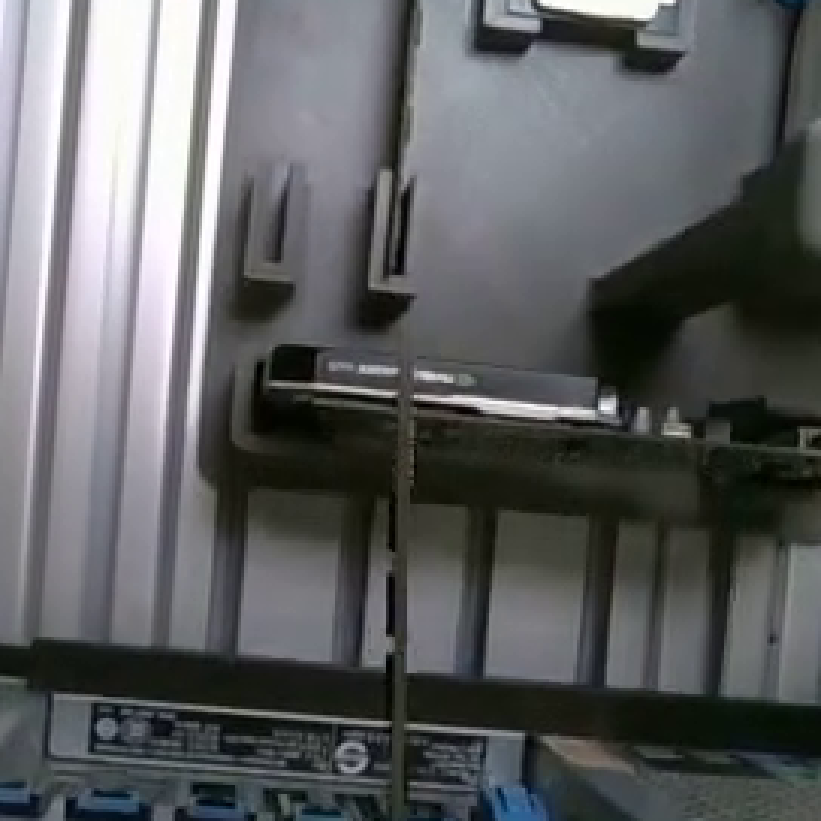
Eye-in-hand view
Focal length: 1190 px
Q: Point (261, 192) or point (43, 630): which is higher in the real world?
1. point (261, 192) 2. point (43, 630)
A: 1
